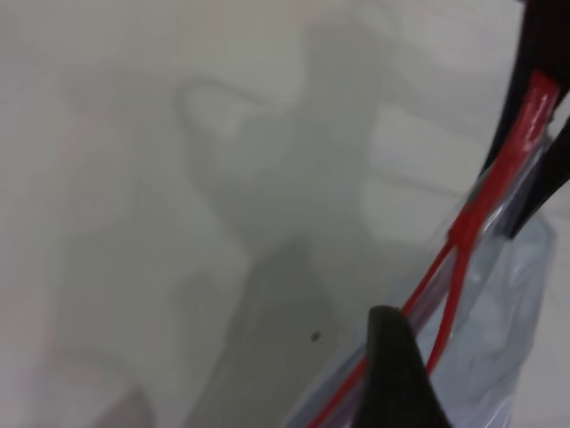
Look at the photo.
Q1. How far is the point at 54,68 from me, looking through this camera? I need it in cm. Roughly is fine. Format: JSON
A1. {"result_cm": 29}

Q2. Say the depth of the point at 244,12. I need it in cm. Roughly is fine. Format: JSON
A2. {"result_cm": 36}

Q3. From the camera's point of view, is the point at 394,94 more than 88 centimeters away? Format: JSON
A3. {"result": false}

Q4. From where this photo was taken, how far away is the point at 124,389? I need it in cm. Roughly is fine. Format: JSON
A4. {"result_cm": 26}

